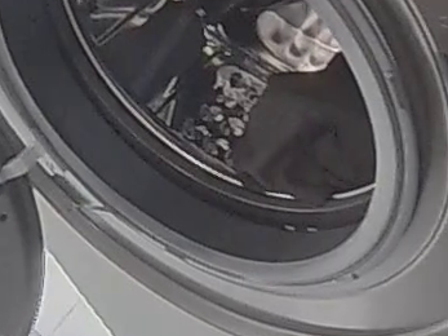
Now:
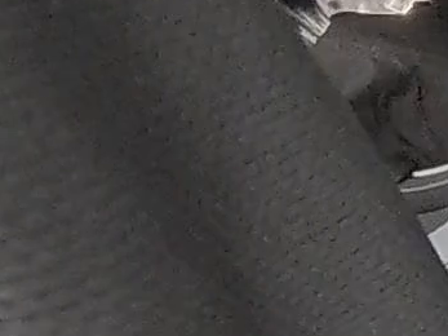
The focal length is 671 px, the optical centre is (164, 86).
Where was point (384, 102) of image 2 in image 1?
[309, 144]
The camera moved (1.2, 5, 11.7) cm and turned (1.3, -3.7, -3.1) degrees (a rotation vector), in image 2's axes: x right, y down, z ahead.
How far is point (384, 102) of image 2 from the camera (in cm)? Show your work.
In image 1: (309, 144)
Lens distortion: too large to triangulate
Depth by eye ≈ 35.9 cm
